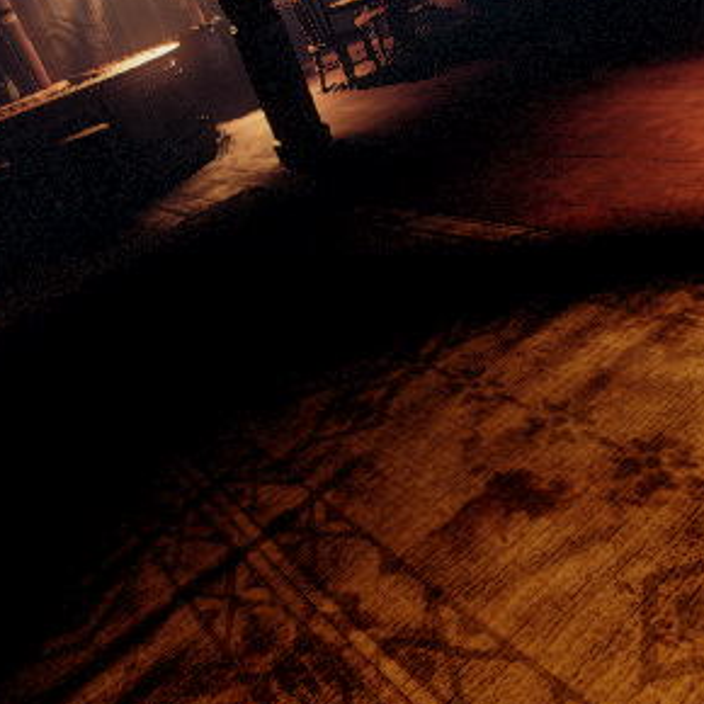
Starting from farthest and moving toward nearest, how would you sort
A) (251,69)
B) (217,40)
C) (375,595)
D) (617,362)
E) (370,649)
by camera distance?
(217,40)
(251,69)
(617,362)
(375,595)
(370,649)

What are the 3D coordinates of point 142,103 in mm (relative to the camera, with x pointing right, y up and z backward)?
(-1964, 2361, -7189)

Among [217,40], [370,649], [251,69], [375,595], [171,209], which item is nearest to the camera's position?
[370,649]

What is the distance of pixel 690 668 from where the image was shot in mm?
1467

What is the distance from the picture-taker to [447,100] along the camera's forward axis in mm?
5968

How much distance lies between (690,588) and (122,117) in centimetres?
671

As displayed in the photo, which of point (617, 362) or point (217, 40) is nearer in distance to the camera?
point (617, 362)

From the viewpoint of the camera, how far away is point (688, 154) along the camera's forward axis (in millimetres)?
3463

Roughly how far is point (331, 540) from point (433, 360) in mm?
790

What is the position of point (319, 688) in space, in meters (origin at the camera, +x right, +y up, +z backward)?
(-0.06, -0.69, -1.74)

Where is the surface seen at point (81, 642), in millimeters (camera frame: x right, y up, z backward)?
(-682, -723, -2132)

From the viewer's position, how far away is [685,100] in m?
4.08

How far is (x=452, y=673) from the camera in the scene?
1.64 metres

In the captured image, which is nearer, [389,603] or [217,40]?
[389,603]

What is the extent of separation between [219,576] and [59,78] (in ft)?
28.8

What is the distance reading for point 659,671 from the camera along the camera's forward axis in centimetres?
149

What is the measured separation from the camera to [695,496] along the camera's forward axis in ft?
5.84

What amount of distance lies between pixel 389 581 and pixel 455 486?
320 millimetres

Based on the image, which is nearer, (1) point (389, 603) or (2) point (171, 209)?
(1) point (389, 603)

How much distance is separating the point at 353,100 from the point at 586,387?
5.67m

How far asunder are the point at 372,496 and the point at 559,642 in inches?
27.6

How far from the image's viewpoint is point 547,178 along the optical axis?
382 centimetres

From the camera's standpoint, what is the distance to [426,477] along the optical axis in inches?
85.5
